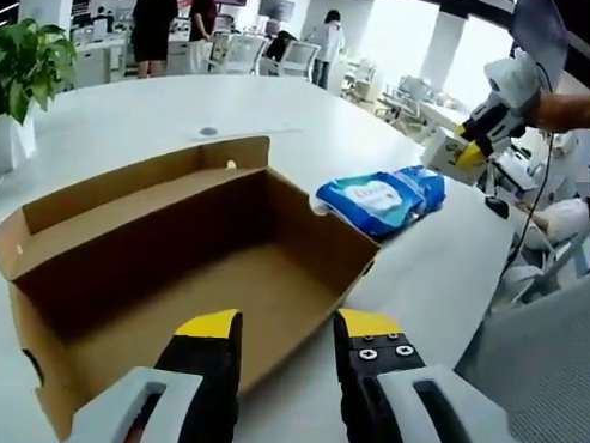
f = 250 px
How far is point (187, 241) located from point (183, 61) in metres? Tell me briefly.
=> That's roughly 2.885 m.
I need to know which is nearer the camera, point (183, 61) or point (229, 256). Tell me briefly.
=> Point (229, 256) is nearer the lens.
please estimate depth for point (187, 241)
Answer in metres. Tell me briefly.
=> Close to 0.245 m.
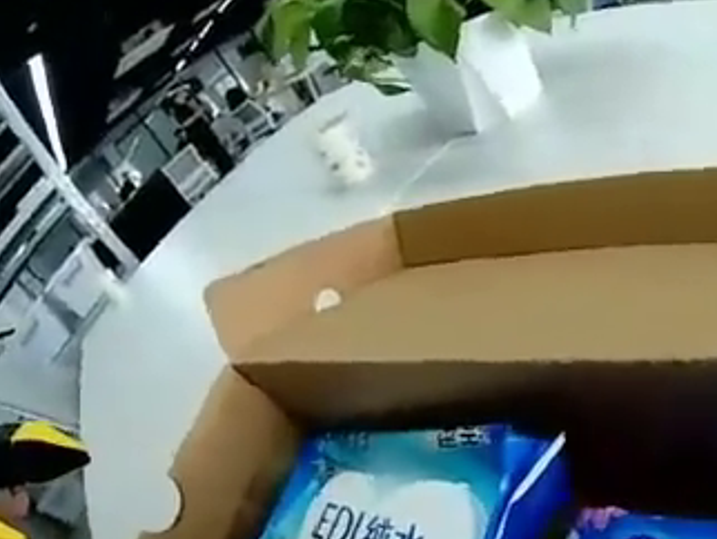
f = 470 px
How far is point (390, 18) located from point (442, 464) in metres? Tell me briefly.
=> That's roughly 0.426 m.
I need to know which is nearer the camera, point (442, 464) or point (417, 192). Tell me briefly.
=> Point (442, 464) is nearer the lens.
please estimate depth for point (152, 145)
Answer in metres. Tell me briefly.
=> Close to 5.408 m.
